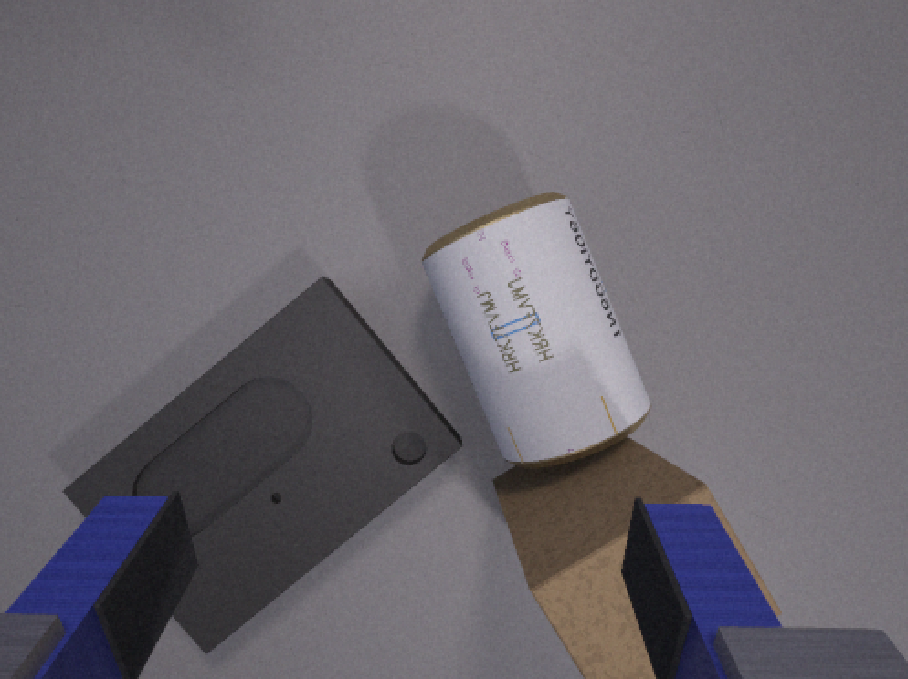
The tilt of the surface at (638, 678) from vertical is 90°.
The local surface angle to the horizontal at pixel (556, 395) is 11°.
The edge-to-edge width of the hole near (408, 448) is 1.8 centimetres.
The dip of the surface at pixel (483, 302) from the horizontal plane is 33°.
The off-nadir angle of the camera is 2°.
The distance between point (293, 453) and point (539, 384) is 13.5 centimetres.
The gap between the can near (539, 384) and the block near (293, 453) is 1.8 centimetres.
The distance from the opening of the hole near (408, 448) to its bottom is 1.0 centimetres.
